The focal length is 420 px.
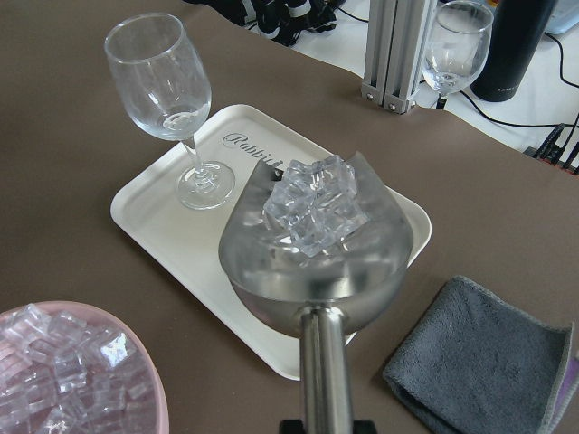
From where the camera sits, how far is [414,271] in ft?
1.35

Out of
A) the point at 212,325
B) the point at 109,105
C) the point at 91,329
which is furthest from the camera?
the point at 109,105

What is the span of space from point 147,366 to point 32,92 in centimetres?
51.0

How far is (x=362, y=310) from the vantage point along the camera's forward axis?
14.5 centimetres

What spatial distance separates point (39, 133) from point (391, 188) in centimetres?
47.0

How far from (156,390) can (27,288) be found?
239 mm

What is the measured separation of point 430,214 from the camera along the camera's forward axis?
1.461ft

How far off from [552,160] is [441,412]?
0.39 m

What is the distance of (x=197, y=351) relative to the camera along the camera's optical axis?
1.276ft

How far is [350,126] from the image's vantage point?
1.713ft

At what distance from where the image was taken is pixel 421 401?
338 mm

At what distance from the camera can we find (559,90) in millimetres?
649

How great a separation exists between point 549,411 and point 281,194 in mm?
312

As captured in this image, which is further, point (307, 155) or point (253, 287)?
point (307, 155)

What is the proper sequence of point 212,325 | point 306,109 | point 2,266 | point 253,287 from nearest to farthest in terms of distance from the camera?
1. point 253,287
2. point 212,325
3. point 2,266
4. point 306,109

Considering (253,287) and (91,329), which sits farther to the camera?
(91,329)

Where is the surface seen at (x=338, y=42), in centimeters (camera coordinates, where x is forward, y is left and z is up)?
(76.2, -8.8, 31.7)

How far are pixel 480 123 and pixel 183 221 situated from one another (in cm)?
46.2

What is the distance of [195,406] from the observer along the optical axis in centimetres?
36.3

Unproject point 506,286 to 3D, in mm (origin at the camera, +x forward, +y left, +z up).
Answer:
(397, -205, -67)

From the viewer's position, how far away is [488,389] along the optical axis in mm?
343

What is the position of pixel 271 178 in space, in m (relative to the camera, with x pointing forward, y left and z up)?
(0.176, 0.008, 0.016)
